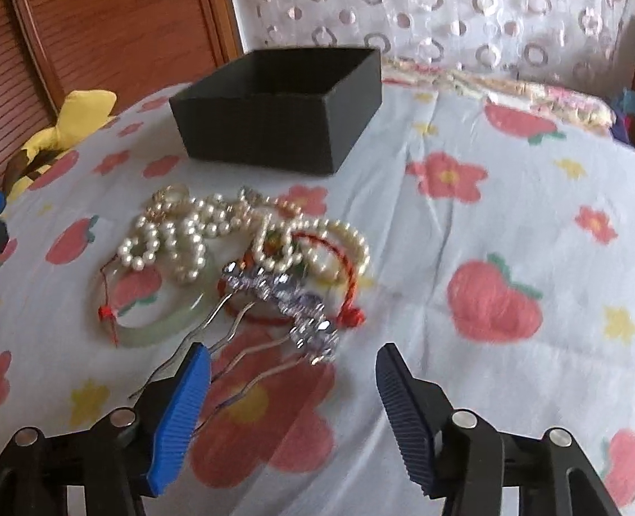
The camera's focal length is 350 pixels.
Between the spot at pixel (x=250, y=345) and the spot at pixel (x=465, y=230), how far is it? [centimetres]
12.5
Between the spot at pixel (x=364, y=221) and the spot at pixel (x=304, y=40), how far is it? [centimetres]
213.7
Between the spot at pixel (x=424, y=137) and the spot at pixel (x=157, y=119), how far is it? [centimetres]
29.5
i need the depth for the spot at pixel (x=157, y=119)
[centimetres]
35.1
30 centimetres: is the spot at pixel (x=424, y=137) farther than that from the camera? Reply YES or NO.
NO
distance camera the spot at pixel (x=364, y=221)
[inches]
7.5
